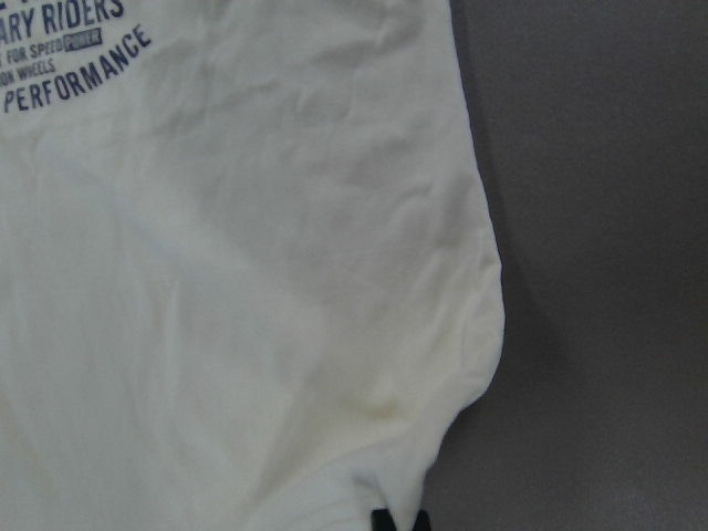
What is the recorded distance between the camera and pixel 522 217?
191 mm

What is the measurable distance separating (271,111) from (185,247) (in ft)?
0.226

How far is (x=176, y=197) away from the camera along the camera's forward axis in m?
0.219

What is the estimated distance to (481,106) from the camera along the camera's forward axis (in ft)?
0.625

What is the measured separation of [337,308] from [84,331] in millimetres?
122

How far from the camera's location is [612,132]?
0.596 feet

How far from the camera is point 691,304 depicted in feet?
0.596

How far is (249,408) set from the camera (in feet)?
0.728

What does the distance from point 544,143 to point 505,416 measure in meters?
0.105

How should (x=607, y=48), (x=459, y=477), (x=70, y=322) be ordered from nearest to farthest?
(x=607, y=48) < (x=459, y=477) < (x=70, y=322)

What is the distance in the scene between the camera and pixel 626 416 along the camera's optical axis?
19.0 cm

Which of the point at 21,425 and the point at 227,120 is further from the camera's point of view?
the point at 21,425

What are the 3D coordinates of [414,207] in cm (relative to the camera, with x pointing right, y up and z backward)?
(2.3, 2.2, -19.8)

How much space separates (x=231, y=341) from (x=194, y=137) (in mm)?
88

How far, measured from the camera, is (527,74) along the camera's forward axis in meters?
0.186

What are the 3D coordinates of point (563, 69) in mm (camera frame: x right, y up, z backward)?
(75, 70, -183)

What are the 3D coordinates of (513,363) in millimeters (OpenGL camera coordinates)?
(61, -38, -197)

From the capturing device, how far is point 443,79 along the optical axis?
190 mm

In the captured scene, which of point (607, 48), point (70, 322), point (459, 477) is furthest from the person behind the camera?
point (70, 322)

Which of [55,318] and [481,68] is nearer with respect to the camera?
[481,68]

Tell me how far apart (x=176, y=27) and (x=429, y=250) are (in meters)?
0.139

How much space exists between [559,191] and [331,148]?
88 mm

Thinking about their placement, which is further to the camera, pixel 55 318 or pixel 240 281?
pixel 55 318
